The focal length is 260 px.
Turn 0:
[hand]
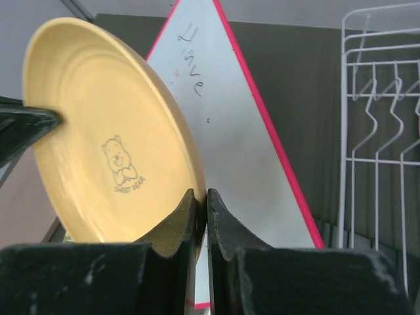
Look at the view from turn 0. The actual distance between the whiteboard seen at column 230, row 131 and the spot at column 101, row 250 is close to 26 cm.
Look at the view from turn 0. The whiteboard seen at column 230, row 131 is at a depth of 29 cm.
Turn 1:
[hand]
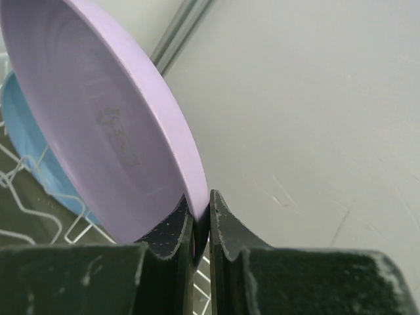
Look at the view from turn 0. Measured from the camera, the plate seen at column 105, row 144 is 20 cm away.
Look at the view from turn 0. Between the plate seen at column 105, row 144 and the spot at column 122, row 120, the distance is 3 cm.
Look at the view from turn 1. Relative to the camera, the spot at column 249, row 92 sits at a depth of 42 cm.
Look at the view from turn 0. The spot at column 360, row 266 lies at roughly 3 cm from the camera.
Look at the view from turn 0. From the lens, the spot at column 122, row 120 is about 17 cm away.
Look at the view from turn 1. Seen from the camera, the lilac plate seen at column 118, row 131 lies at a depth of 19 cm.
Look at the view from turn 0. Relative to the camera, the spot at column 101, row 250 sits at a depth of 3 cm.
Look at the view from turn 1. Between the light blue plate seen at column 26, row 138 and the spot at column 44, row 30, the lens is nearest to the spot at column 44, row 30.
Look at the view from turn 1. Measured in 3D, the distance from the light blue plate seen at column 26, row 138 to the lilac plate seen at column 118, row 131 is 18 cm.
